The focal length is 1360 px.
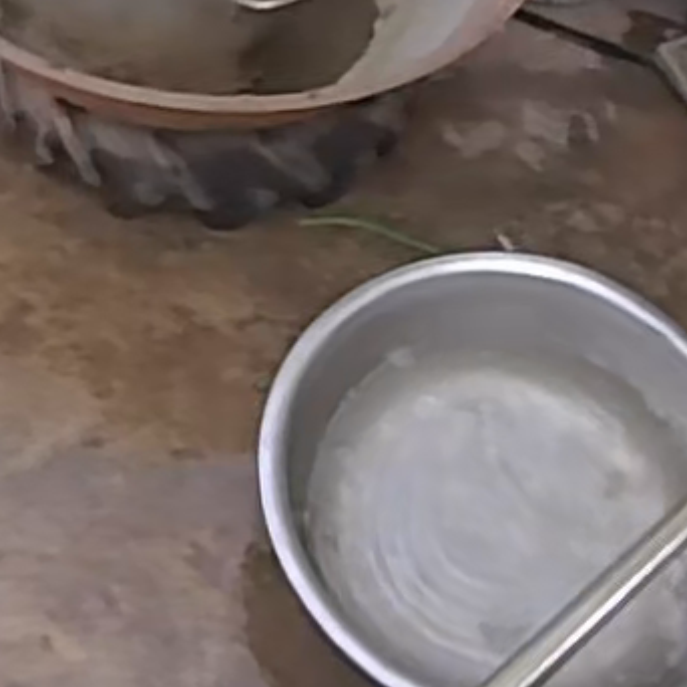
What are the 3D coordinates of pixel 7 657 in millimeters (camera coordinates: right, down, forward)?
(-349, 326, 1400)

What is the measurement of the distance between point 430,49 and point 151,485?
588mm

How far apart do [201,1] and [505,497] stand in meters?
0.646

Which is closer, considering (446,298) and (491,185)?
(446,298)

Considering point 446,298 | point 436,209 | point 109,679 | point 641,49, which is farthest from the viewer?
point 641,49

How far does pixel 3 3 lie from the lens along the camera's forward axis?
159.1 centimetres

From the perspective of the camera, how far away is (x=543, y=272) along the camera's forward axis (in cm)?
155.5

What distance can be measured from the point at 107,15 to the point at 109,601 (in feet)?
2.150

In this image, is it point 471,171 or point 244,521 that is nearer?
point 244,521

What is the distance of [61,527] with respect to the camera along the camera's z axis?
148.9 cm

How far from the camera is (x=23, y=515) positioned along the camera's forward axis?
149.3cm

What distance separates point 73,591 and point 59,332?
326 millimetres

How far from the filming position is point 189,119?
1.474 metres

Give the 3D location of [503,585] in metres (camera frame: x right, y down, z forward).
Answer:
(0.169, 0.257, 1.461)

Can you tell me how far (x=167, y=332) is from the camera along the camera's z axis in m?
1.636

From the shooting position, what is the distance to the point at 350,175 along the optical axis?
1.731m

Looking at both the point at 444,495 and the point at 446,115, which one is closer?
the point at 444,495

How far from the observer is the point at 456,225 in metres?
1.775

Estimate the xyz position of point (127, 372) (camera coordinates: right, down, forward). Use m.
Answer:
(-0.256, 0.034, 1.601)

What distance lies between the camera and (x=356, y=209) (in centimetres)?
175.6

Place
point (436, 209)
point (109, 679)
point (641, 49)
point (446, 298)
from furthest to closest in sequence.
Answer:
1. point (641, 49)
2. point (436, 209)
3. point (446, 298)
4. point (109, 679)

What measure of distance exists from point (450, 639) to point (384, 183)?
632 millimetres

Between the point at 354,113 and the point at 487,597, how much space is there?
1.977 feet
